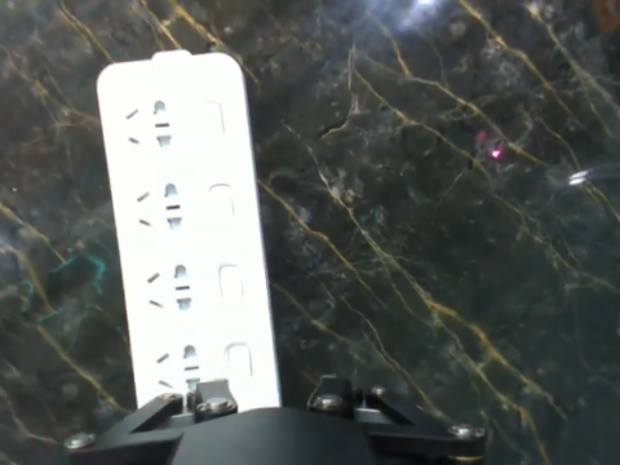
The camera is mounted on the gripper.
**How far is the spot at x=291, y=144 from me, looking through this camera (millimeters)? Tell me briefly.**
Depth: 312 mm.

**Give me the range from the camera to the spot at x=18, y=224. In millimeters, please. Tell me briefly.**
Close to 308 mm.

**Estimate how far from the lens the spot at x=585, y=178 is. In millimeters, please. Tell me briefly.**
321 mm.

**From the camera, how far is the spot at x=196, y=341 (millimeters)? Answer in a sentence.**
It's 290 mm away.

**Does the spot at x=110, y=401 sit beyond the 760 mm mark from the camera? Answer yes or no.**
No

